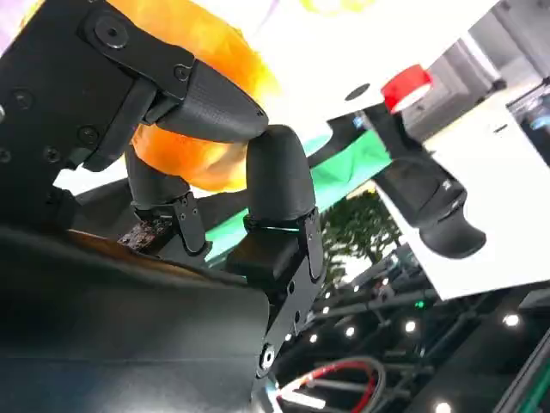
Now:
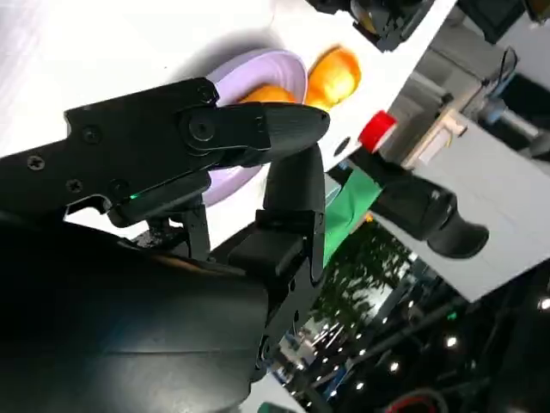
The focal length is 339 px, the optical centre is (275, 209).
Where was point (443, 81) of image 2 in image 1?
[502, 64]
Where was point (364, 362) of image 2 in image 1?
[325, 320]
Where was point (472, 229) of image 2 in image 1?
[470, 231]
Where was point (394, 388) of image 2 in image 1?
[345, 350]
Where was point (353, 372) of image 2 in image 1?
[311, 326]
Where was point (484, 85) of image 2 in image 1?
[544, 83]
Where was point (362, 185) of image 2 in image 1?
[370, 149]
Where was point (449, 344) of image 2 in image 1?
[408, 328]
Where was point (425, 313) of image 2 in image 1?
[396, 294]
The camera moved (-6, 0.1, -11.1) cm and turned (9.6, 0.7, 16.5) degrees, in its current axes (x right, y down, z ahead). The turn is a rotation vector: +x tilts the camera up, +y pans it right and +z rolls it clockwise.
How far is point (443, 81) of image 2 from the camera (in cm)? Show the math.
In image 1: (502, 64)
Lens distortion: small
Without the rotation = (502, 64) rotated by (-9.6, -0.7, -16.5) degrees = (442, 75)
Parallax in y = 75 - 81 = -6 px, too small to triangulate
Estimated depth ≈ 228.4 cm
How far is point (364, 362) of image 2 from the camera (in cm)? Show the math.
In image 1: (325, 320)
Lens distortion: small
Without the rotation = (325, 320) rotated by (-9.6, -0.7, -16.5) degrees = (364, 366)
Parallax in y = 366 - 362 = 4 px, too small to triangulate
Estimated depth ≈ 544.0 cm
